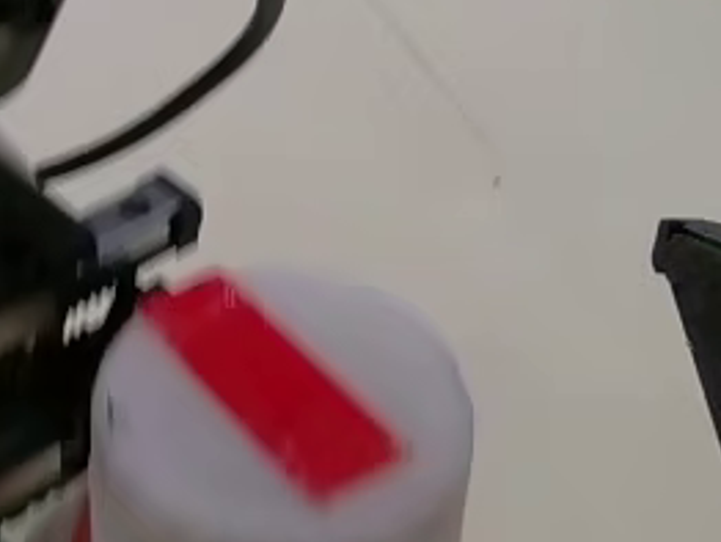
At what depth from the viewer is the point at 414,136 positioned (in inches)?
19.88

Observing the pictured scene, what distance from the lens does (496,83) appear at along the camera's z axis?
54.8 centimetres

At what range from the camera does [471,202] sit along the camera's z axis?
46.8cm

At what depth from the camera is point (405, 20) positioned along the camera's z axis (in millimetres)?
595

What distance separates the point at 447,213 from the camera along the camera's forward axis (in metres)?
0.46

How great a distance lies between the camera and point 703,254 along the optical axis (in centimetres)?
10.4
